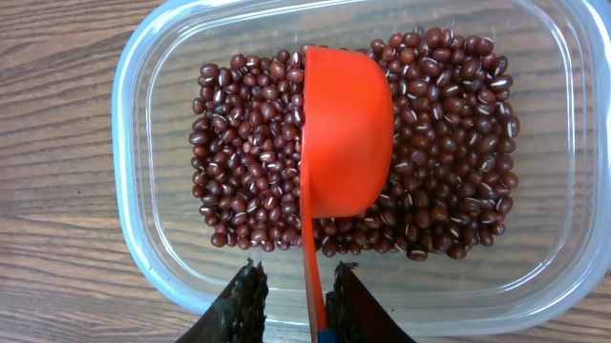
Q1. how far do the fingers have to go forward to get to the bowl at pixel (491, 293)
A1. About 4.5 centimetres, forward only.

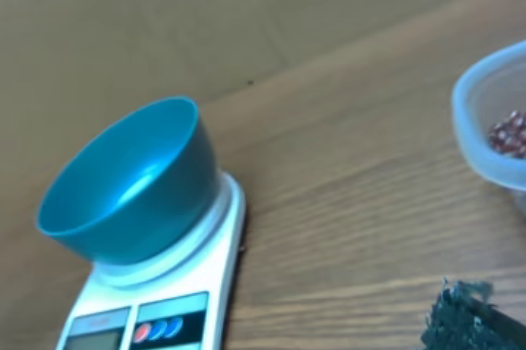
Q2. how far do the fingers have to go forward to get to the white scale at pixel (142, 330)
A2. About 18.8 centimetres, forward only.

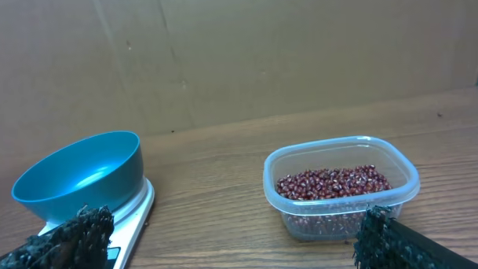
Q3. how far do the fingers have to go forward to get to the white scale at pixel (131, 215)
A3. About 20.1 centimetres, forward only.

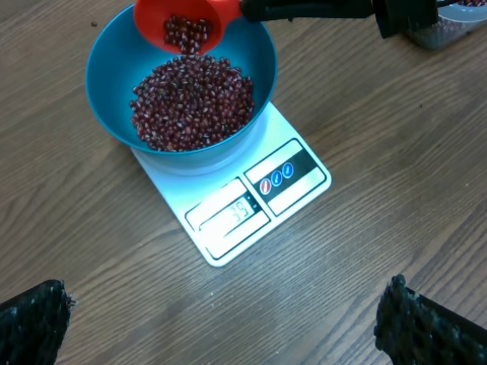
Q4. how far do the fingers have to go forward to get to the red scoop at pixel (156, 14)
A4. About 20.9 centimetres, forward only.

